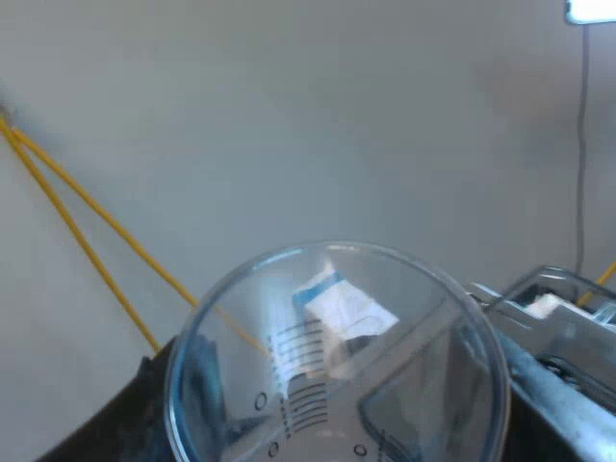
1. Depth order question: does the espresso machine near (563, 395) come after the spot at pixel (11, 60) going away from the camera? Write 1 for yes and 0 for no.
0
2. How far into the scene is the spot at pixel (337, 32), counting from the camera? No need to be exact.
0.94 m
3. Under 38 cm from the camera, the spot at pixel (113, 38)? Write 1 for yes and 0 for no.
0
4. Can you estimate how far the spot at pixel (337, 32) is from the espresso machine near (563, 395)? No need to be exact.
0.92 m
